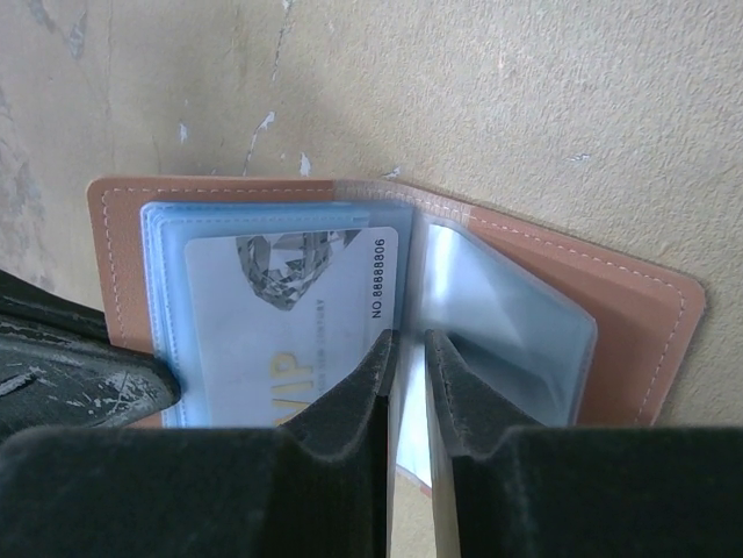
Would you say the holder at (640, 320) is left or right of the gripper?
Should be right.
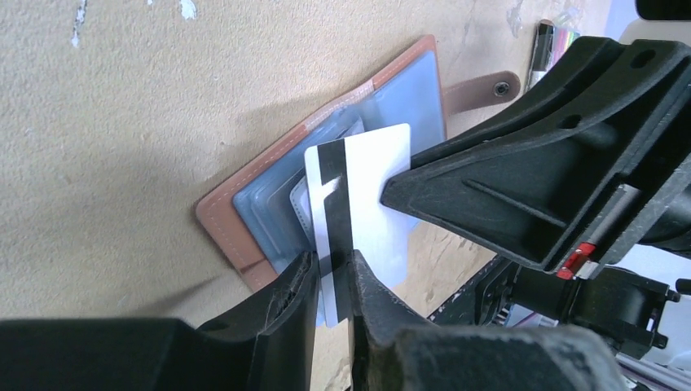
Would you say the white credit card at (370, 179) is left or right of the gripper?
Should be right.
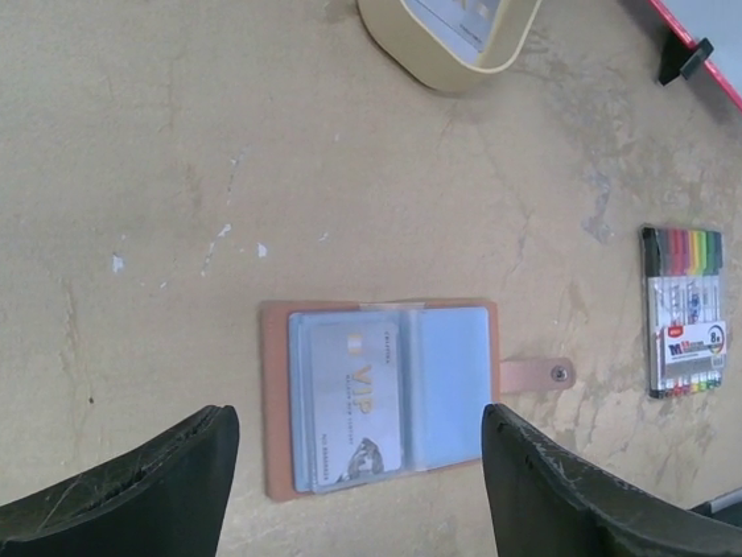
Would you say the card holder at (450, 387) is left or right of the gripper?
Should be right.
